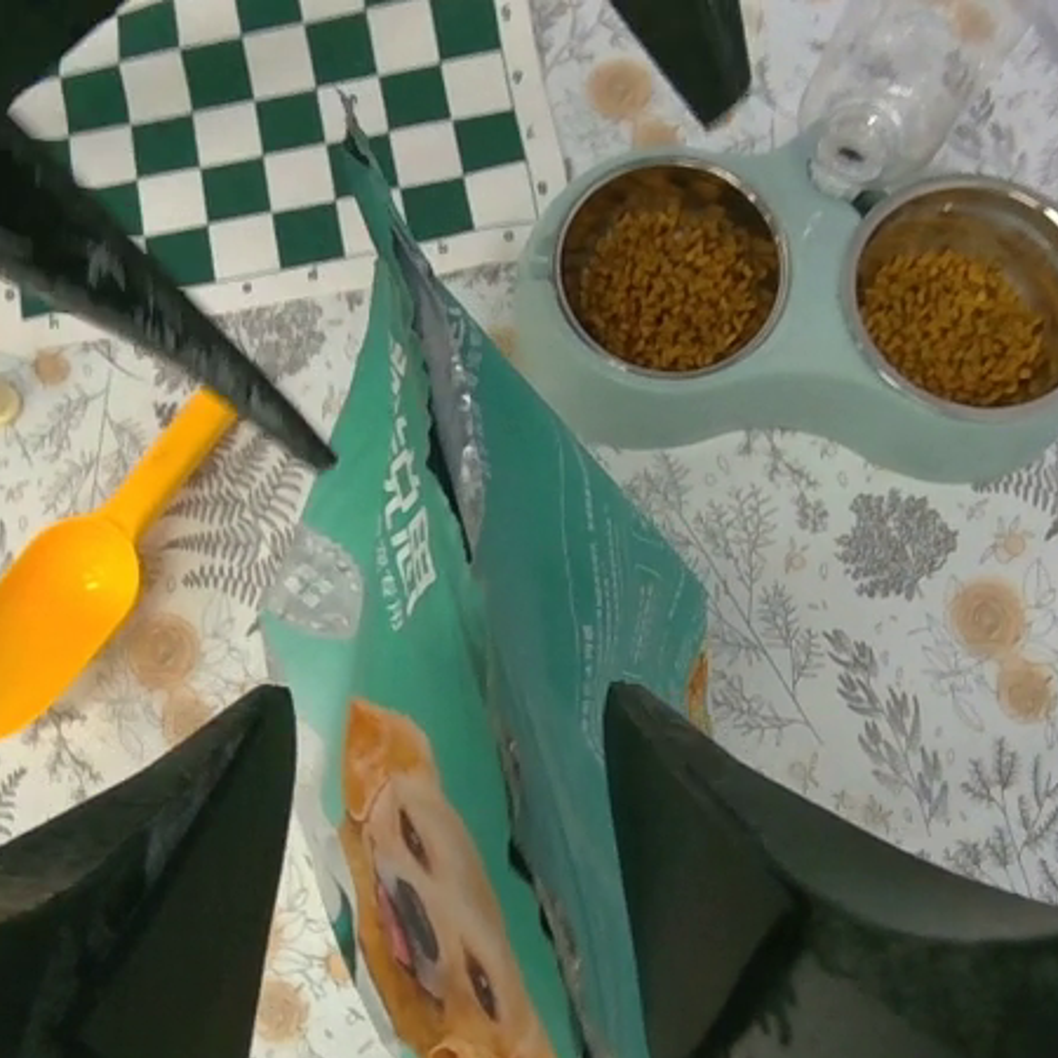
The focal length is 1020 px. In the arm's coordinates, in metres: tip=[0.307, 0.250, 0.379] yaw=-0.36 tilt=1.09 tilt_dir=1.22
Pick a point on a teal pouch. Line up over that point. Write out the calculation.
Teal pouch: pixel (391, 671)
Spot straight below the gripper: (458, 726)
Error right in the image ≈ -0.016 m
Error up in the image ≈ 0.015 m
Image right, in the arm's axes = (cos(yaw), sin(yaw)) = (cos(-0.36), sin(-0.36)) = (0.936, -0.352)
Image up, in the arm's axes = (-sin(yaw), cos(yaw)) = (0.352, 0.936)
Move = error right × image right + error up × image up = -0.016 × (0.936, -0.352) + 0.015 × (0.352, 0.936) = (-0.010, 0.020) m
New position = tip + move = (0.307, 0.250) + (-0.010, 0.020) = (0.297, 0.270) m
Distance to move = √((-0.010)² + 0.020²) = 0.022 m
Lined up already (within 0.02 m)? 0.022 ≥ 0.02, so no
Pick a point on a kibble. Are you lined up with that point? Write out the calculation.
Kibble: pixel (675, 292)
Spot straight below the gripper: (458, 726)
Error right in the image ≈ 0.105 m
Error up in the image ≈ 0.239 m
Image right, in the arm's axes = (cos(yaw), sin(yaw)) = (cos(-0.36), sin(-0.36)) = (0.936, -0.352)
Image up, in the arm's axes = (-sin(yaw), cos(yaw)) = (0.352, 0.936)
Move = error right × image right + error up × image up = 0.105 × (0.936, -0.352) + 0.239 × (0.352, 0.936) = (0.182, 0.187) m
New position = tip + move = (0.307, 0.250) + (0.182, 0.187) = (0.489, 0.437) m
Distance to move = √(0.182² + 0.187²) = 0.261 m
Lined up (within 0.02 m)? 0.261 ≥ 0.02, so no
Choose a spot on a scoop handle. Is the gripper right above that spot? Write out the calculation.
Scoop handle: pixel (123, 511)
Spot straight below the gripper: (458, 726)
Error right in the image ≈ -0.174 m
Error up in the image ≈ 0.128 m
Image right, in the arm's axes = (cos(yaw), sin(yaw)) = (cos(-0.36), sin(-0.36)) = (0.936, -0.352)
Image up, in the arm's axes = (-sin(yaw), cos(yaw)) = (0.352, 0.936)
Move = error right × image right + error up × image up = -0.174 × (0.936, -0.352) + 0.128 × (0.352, 0.936) = (-0.118, 0.181) m
New position = tip + move = (0.307, 0.250) + (-0.118, 0.181) = (0.189, 0.431) m
Distance to move = √((-0.118)² + 0.181²) = 0.216 m
Lined up (within 0.02 m)? 0.216 ≥ 0.02, so no
